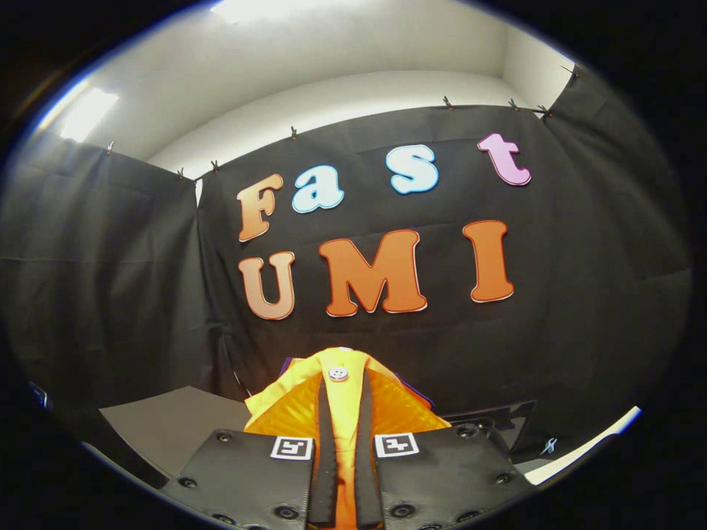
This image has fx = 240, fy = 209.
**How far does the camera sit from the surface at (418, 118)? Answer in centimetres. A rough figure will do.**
90

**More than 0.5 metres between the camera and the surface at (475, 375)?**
yes

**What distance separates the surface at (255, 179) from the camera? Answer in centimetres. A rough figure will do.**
109

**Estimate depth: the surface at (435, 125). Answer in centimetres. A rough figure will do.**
87

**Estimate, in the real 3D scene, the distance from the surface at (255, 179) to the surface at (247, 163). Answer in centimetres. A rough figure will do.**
18

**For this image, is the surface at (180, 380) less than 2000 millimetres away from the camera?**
yes

